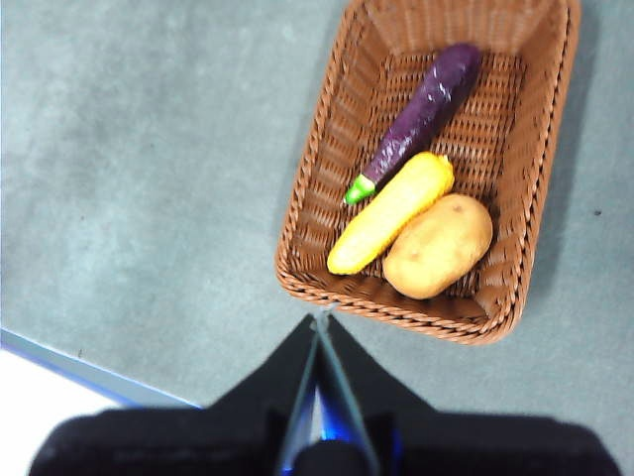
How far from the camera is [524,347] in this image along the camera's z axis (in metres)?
0.36

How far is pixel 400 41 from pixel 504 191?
0.18m

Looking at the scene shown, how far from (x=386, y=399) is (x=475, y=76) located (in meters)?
0.37

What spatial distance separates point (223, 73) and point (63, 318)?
13.08 inches

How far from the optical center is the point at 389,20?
1.351 ft

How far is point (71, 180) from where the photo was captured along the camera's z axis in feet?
1.81

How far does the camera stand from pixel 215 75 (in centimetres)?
51.9

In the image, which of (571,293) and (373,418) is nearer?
(373,418)

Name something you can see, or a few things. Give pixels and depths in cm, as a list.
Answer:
- basket (307, 213): 38.4 cm
- eggplant (424, 107): 37.6 cm
- table (129, 149): 53.4 cm
- potato (438, 246): 32.8 cm
- bumpy yellow vegetable (391, 211): 36.1 cm

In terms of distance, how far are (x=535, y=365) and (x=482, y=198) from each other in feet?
0.46

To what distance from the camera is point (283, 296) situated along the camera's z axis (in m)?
0.43

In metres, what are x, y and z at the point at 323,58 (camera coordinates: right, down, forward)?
(-0.002, -0.191, 0.478)

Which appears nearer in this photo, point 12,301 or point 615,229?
point 615,229

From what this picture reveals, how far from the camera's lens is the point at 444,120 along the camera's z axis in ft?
1.28

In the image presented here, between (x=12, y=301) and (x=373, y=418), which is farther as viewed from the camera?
(x=12, y=301)

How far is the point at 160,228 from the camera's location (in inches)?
19.45

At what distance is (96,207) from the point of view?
529mm

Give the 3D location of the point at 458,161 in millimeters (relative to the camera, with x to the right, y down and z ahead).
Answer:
(120, -68, 401)
